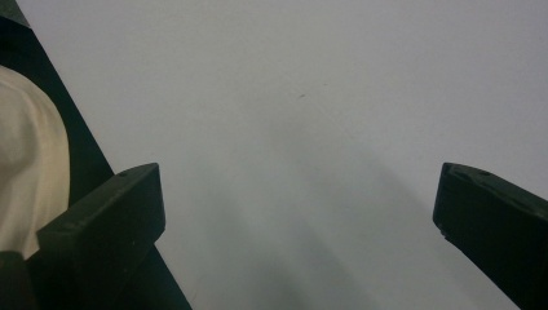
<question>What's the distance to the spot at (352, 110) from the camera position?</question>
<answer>about 18.2 centimeters</answer>
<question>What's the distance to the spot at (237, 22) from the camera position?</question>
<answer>about 22.2 centimeters</answer>
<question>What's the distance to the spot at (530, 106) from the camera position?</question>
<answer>about 18.4 centimeters</answer>
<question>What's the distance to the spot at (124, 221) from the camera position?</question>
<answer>about 7.1 centimeters</answer>
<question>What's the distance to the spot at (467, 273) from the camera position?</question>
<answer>about 13.7 centimeters</answer>
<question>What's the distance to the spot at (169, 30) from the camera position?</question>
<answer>about 21.8 centimeters</answer>
